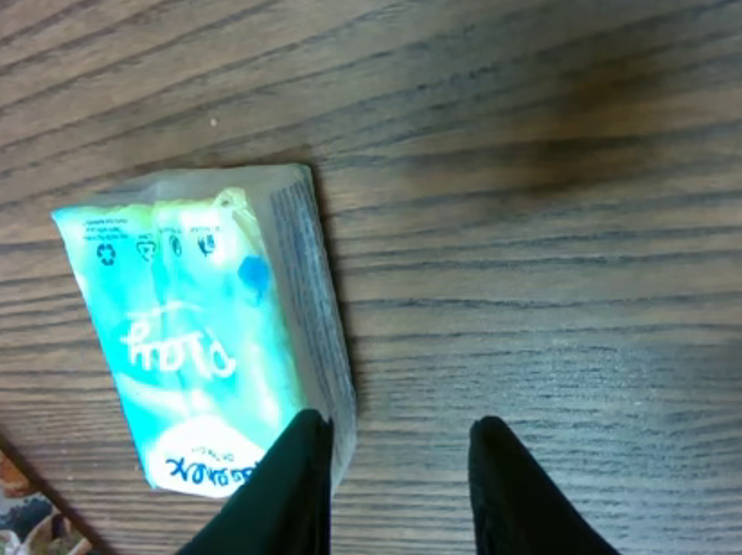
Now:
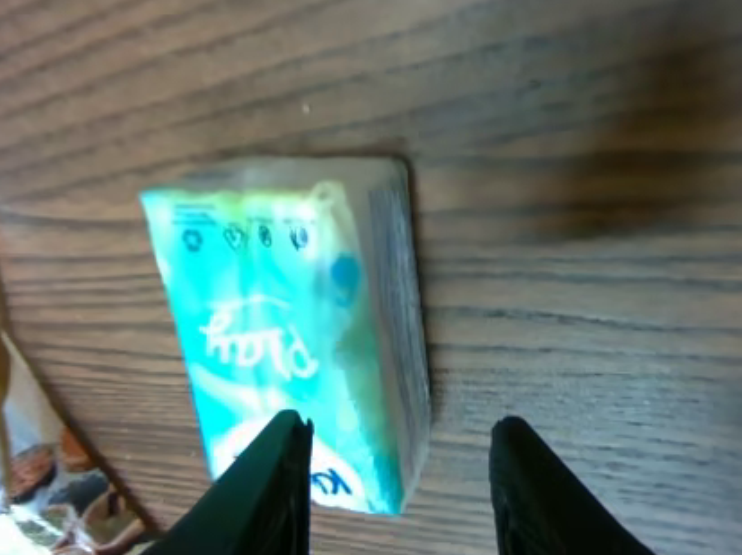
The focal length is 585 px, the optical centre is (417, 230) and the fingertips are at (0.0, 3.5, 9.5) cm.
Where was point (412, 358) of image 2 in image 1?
[330, 351]
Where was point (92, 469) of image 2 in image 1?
[33, 493]
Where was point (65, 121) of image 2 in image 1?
out of view
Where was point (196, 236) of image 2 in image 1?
[110, 250]
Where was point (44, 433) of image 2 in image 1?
out of view
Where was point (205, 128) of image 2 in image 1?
[119, 146]
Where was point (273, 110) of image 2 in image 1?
[183, 125]
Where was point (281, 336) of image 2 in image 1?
[200, 339]
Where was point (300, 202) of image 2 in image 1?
[206, 209]
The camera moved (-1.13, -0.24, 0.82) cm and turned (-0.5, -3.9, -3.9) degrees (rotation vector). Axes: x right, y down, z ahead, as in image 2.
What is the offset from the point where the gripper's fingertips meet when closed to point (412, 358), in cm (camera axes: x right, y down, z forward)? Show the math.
Same point in image 1: (330, 351)
Lens distortion: small
Without the rotation = (330, 351) rotated by (0.5, 3.9, 3.9) degrees = (363, 340)
Parallax in x = 363 - 412 = -49 px
Pixels from centre = 363 - 417 = -54 px
Depth = (focal length · move right - pixels from centre · move ahead) / parallax = (585 · (-1.13) - (-54) · 0.82) / (-49) = (-661.05 - (-44.28)) / (-49) = -616.77 / (-49) = 12.6 cm
Right of the camera = (x - centre x) · depth / focal length = (412 - 417) · 12.6 / 585 = -0.1 cm
Down from the camera = (y - centre y) · depth / focal length = (358 - 230) · 12.6 / 585 = 2.8 cm
Offset = (right, down, depth) - fingertips = (-0.1, 2.8, 12.6) - (0.0, 3.5, 9.5) = (-0.1, -0.7, 3.1) cm
Between the fingers? no
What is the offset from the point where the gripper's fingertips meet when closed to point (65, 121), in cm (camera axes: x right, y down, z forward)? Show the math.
Same point in image 1: out of view, so can't triangulate
Depth ≈ 14.8 cm
Right of the camera = (x - centre x) · depth / focal length = (65 - 417) · 14.8 / 585 = -8.9 cm
Down from the camera = (y - centre y) · depth / focal length = (121 - 230) · 14.8 / 585 = -2.8 cm
Offset = (right, down, depth) - fingertips = (-8.9, -2.8, 14.8) - (0.0, 3.5, 9.5) = (-8.9, -6.3, 5.3) cm
Between the fingers? no
